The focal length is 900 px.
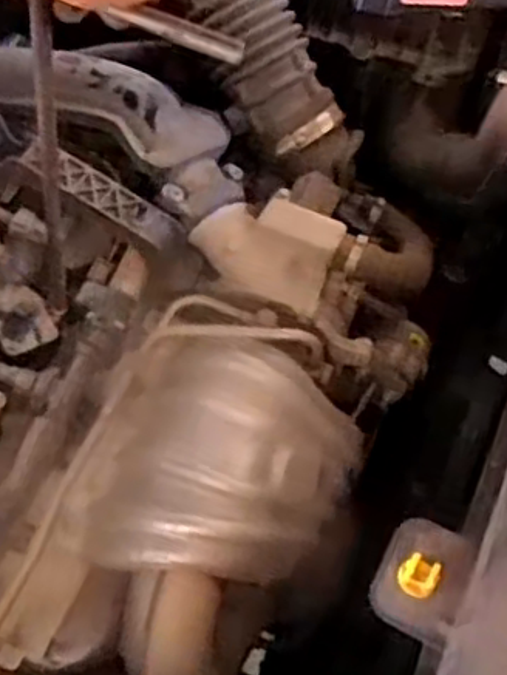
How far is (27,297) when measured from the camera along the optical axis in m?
0.65

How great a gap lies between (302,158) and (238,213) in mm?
93

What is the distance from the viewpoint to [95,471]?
0.61 meters

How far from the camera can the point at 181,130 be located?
65.7 centimetres

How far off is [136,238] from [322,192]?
0.453 feet

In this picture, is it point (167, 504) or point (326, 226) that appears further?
point (326, 226)

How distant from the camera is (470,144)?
0.77m

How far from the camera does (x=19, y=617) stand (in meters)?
0.57

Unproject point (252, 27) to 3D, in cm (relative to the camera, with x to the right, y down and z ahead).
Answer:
(-0.2, -23.3, 67.2)

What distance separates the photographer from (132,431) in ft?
2.05

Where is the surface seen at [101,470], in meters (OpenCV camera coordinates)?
(-0.105, 0.091, 0.610)

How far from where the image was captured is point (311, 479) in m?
0.62

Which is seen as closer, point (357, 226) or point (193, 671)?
point (193, 671)

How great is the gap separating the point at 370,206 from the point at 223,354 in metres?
0.18

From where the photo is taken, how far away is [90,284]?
0.64 m

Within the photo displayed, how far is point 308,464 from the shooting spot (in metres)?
0.62

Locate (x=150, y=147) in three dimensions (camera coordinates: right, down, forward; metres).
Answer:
(-0.075, -0.138, 0.646)

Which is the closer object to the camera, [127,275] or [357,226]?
[127,275]

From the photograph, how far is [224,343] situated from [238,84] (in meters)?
0.20

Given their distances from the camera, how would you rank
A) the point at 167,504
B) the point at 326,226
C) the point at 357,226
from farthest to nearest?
the point at 357,226, the point at 326,226, the point at 167,504

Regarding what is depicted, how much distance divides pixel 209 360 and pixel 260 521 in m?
0.12

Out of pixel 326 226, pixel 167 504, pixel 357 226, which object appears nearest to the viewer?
pixel 167 504

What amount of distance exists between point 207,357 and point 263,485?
9.9 centimetres
